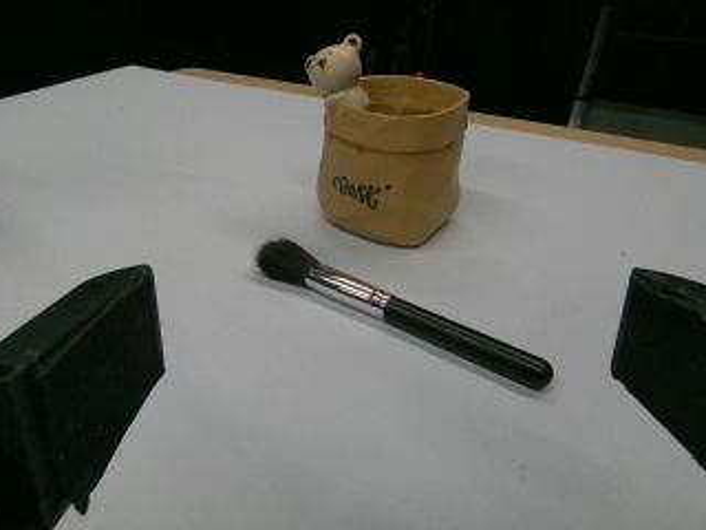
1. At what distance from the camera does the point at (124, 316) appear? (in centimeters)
7.5 centimeters
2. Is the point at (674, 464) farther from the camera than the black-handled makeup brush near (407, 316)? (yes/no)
No
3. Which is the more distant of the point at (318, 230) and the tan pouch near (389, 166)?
The point at (318, 230)
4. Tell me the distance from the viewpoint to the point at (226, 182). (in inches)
13.8 inches
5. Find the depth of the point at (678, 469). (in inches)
6.3 inches
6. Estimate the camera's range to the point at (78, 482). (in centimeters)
6.4 centimeters
